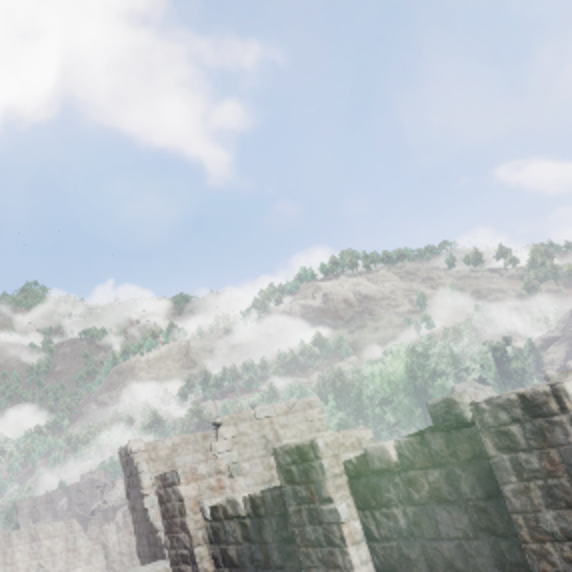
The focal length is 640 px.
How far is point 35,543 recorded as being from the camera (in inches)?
1883

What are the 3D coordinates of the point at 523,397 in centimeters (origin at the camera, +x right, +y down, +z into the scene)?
(269, 132, 798)

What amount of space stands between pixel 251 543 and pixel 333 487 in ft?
11.2

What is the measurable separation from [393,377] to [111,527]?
29.2 meters

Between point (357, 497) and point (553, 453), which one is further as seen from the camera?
point (357, 497)

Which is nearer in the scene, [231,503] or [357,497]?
[357,497]

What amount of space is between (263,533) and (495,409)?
622cm

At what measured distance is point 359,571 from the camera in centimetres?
1019

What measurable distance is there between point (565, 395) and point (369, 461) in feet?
11.7

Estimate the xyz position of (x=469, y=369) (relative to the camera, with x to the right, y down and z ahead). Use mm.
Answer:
(19003, 9162, 72634)

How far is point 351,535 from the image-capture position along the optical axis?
10.4m

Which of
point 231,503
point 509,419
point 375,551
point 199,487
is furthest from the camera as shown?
point 199,487

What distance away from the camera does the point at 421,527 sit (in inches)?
381

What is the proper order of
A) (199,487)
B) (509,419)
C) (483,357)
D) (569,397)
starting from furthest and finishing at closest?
(483,357) > (199,487) > (509,419) > (569,397)

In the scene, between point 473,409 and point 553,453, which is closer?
point 553,453

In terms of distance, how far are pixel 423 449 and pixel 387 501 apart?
46.0 inches

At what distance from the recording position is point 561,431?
7671 mm

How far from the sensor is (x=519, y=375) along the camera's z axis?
68.0 metres

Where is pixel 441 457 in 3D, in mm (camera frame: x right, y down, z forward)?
(2065, 2410, 9372)

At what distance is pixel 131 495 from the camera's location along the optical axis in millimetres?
24648

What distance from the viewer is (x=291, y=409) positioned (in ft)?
76.0

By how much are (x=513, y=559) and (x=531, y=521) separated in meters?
0.95

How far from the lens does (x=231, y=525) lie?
13.5 meters
